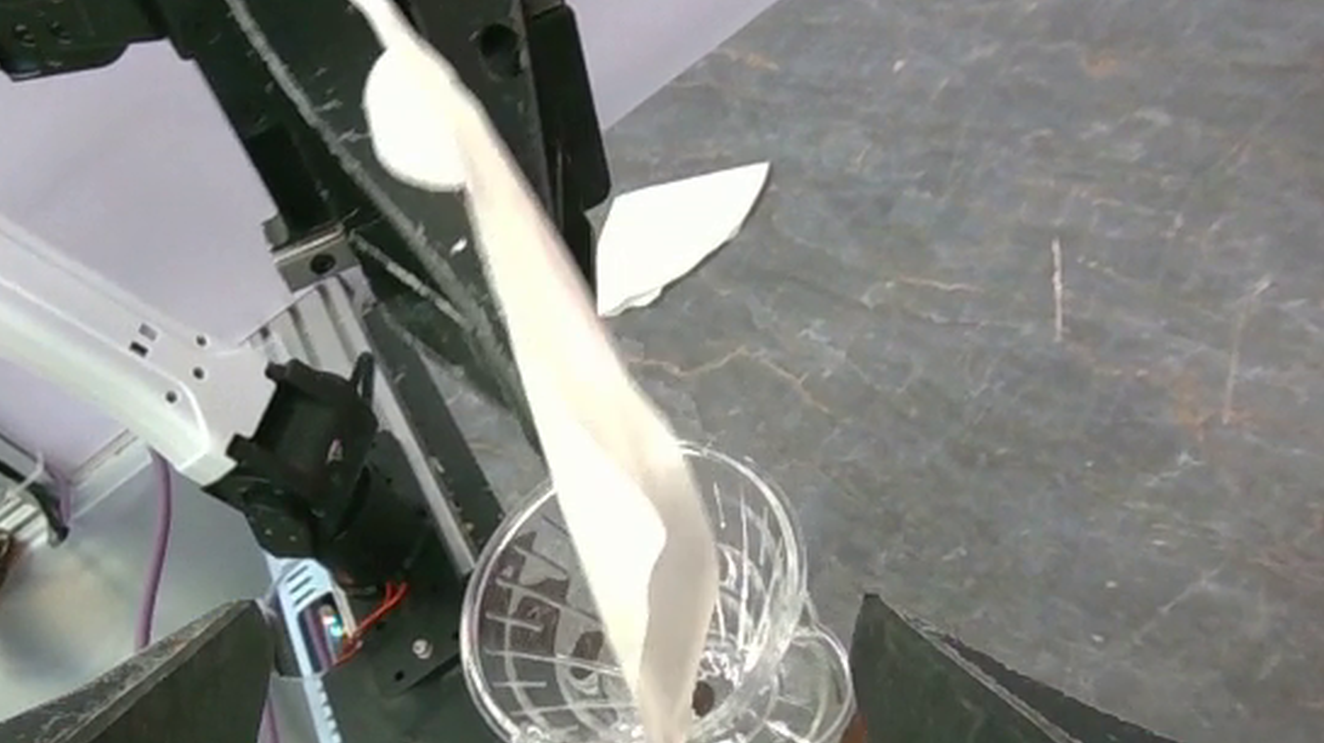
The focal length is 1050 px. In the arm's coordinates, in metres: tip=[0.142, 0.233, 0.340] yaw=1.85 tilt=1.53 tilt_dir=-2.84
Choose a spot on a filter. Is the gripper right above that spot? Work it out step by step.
Filter: pixel (567, 401)
Going straight down, the gripper lands at: (630, 695)
Error right in the image ≈ 0.010 m, ignoring height (the point only appears left of the landing spot because of the viewpoint)
Error up in the image ≈ 0.023 m
Image right, in the arm's axes = (cos(yaw), sin(yaw)) = (cos(1.85), sin(1.85)) = (-0.276, 0.961)
Image up, in the arm's axes = (-sin(yaw), cos(yaw)) = (-0.961, -0.276)
Move = error right · image right + error up · image up = 0.010 · (-0.276, 0.961) + 0.023 · (-0.961, -0.276) = (-0.025, 0.003) m
Goal = tip + move = (0.142, 0.233) + (-0.025, 0.003) = (0.117, 0.236) m
Length of the move = √((-0.025)² + 0.003²) = 0.025 m
Lined up (within 0.02 m)? 0.025 ≥ 0.02, so no
